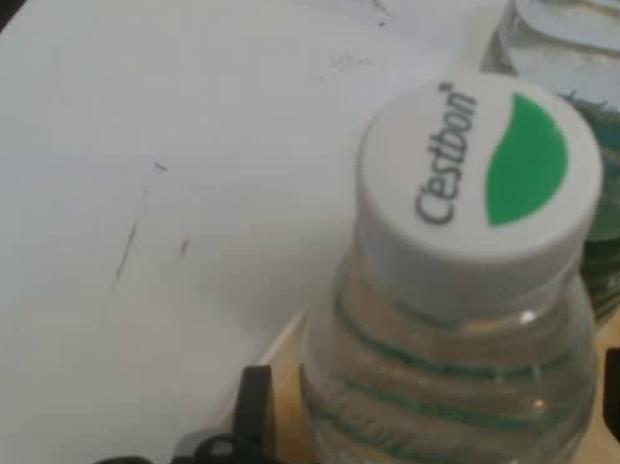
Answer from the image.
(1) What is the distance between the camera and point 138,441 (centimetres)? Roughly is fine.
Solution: 27 cm.
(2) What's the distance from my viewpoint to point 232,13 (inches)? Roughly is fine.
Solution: 15 in.
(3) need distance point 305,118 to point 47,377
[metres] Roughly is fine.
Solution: 0.16 m.
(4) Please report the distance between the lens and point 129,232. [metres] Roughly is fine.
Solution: 0.32 m.
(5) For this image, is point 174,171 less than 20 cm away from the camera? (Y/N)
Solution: N.
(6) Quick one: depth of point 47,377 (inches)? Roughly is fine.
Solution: 11 in.
